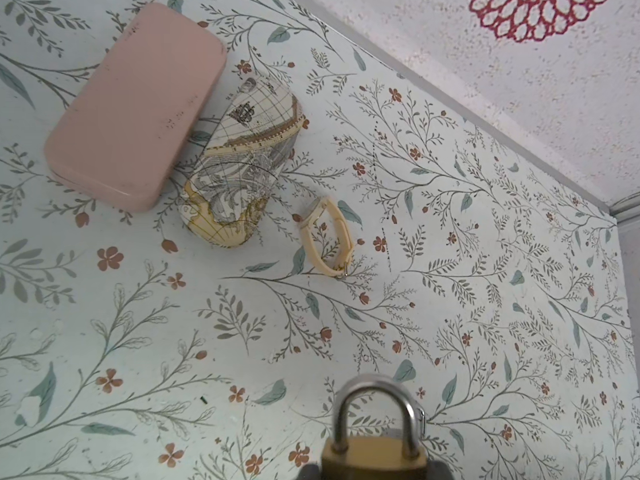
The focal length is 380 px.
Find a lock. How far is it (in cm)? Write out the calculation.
Location: (373, 469)
Endpoints: (321, 466), (424, 471)
Span in the image = √((424 - 321)² + (471 - 466)²) = 103 px
Actual span ≈ 2.3 cm
Depth = focal length × actual span / span in the image = 380 × 2.3 / 103 = 8.5 cm
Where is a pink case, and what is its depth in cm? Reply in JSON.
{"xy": [117, 140], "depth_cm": 27.1}
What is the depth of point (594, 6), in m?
0.454
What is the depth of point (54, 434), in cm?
23.7
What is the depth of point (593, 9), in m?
0.456
